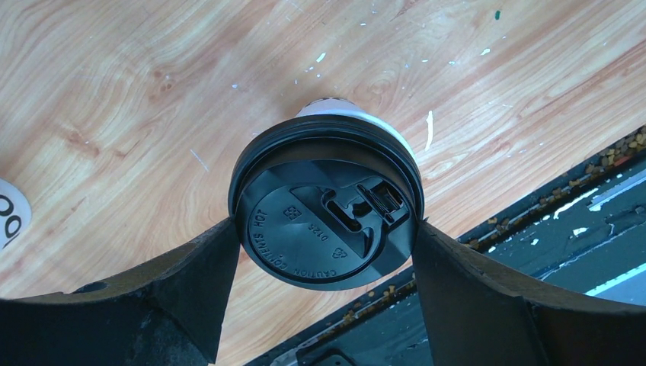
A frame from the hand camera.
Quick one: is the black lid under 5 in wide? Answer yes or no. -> yes
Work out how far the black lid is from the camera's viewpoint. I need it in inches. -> 5.1
